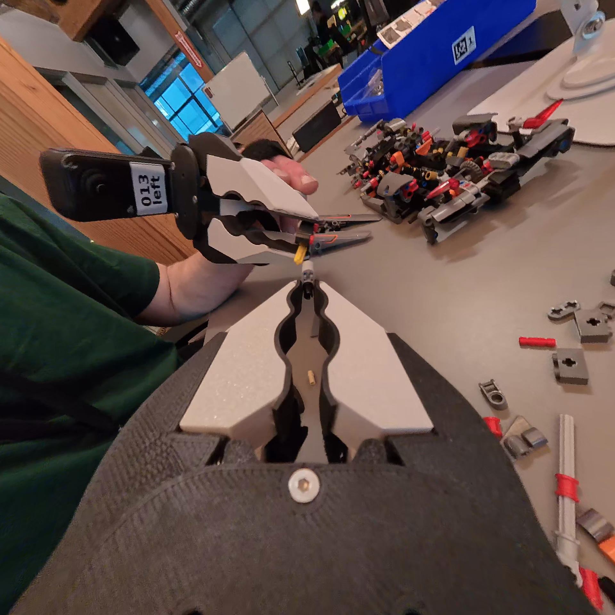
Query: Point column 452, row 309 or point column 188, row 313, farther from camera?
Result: point column 188, row 313
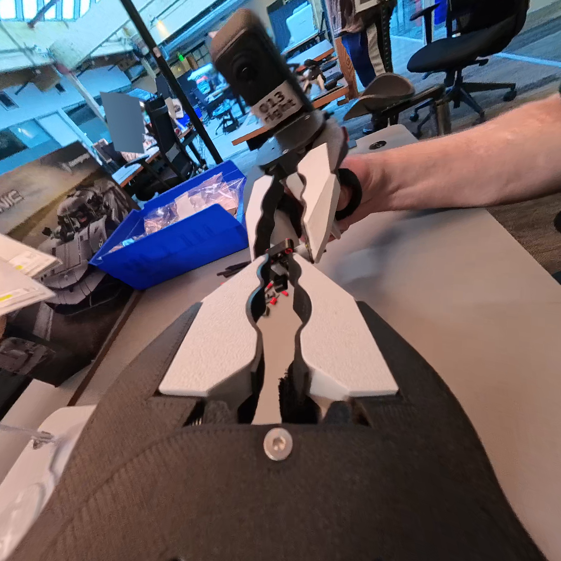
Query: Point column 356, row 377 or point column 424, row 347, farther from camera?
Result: point column 424, row 347
